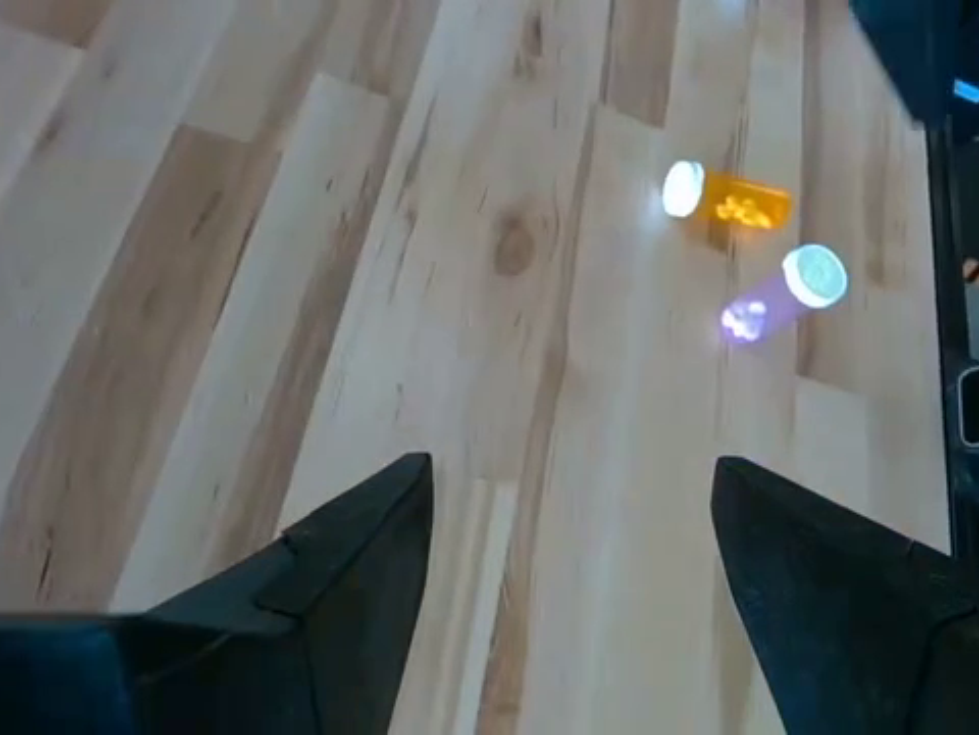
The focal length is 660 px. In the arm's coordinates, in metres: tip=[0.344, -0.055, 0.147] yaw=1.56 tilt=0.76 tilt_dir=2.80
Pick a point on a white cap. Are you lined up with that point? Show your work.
White cap: at (814, 266)
Where the gripper would land if lowered straight down: (429, 565)
Offset right in the image: about 0.147 m
Offset up in the image: about 0.121 m
Image right, in the arm's axes = (cos(yaw), sin(yaw)) = (cos(1.56), sin(1.56)) = (0.011, 1.000)
Image up, in the arm's axes = (-sin(yaw), cos(yaw)) = (-1.000, 0.011)
Move = offset right * image right + offset up * image up = 0.147 * (0.011, 1.000) + 0.121 * (-1.000, 0.011) = (-0.119, 0.148) m
Goal = tip + move = (0.344, -0.055) + (-0.119, 0.148) = (0.225, 0.093) m
Distance to move = sqrt((-0.119)^2 + 0.148^2) = 0.190 m
Lined up (within 0.02 m)? 0.190 >= 0.02, so no
